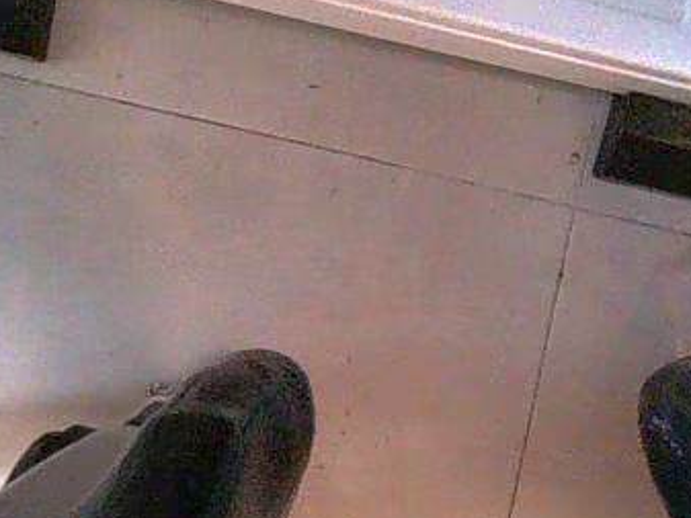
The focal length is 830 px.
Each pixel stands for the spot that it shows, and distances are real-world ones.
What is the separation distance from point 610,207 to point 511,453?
210mm

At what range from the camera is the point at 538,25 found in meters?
0.576

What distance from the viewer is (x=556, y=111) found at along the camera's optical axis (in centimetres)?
64.3

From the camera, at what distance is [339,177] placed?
64.0cm

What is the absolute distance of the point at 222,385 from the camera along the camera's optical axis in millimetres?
90

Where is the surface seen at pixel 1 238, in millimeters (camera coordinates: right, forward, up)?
(-254, 636, 14)

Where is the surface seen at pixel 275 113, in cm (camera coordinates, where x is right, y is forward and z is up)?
(-5.1, 63.8, 10.9)

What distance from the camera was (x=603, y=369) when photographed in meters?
0.646

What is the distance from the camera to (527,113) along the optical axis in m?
0.642

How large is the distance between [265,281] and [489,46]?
0.241 m

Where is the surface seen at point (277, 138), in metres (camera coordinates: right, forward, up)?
(-0.050, 0.638, 0.090)

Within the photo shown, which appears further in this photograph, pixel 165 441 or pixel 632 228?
pixel 632 228

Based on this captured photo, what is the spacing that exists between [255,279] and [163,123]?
0.134 meters

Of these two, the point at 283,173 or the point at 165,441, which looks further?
the point at 283,173

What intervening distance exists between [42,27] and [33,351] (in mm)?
235

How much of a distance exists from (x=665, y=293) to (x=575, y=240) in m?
0.085

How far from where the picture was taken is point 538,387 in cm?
64.5

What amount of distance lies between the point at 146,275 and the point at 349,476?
21.9 centimetres

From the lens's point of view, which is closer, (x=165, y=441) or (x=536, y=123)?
(x=165, y=441)

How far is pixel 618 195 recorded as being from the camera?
646 mm

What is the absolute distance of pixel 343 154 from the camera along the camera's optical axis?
0.639 meters
